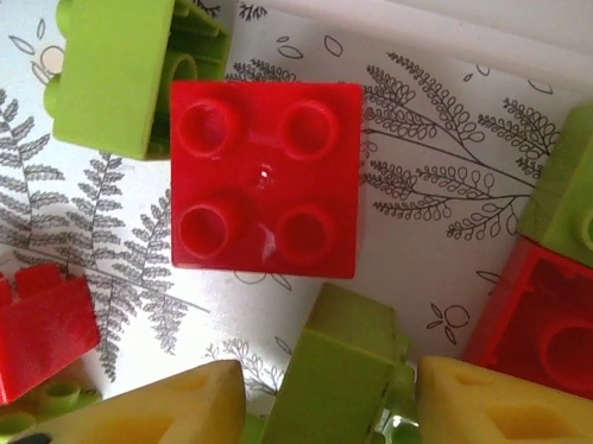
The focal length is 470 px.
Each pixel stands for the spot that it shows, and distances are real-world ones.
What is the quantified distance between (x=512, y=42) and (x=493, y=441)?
83mm

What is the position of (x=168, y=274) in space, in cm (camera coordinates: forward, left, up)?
(12.3, 3.3, -1.4)

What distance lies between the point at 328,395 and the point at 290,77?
71mm

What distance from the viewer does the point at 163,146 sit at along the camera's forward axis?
94mm

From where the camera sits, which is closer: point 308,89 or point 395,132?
point 308,89

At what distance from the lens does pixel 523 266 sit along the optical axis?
0.090 metres

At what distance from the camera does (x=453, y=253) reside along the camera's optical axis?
109 millimetres

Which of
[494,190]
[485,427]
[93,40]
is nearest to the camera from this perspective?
[485,427]

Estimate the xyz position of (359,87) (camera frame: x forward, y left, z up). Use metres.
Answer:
(0.071, -0.010, 0.021)

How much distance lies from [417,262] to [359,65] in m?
0.049

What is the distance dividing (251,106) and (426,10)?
55mm

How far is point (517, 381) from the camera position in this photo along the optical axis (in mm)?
76

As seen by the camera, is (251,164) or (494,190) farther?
(494,190)

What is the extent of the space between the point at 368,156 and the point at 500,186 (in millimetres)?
32

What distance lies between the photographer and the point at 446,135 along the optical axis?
105 mm

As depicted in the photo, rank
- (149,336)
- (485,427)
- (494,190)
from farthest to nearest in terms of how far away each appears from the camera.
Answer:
(149,336) > (494,190) > (485,427)

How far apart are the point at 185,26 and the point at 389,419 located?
4.02 inches

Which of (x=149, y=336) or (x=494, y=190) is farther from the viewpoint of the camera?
(x=149, y=336)

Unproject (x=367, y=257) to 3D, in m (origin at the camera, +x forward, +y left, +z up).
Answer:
(0.113, -0.017, -0.008)

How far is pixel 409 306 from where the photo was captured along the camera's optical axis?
0.371 ft

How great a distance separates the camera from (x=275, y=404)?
8.9cm

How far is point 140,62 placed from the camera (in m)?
0.084

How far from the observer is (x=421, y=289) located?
0.112 m
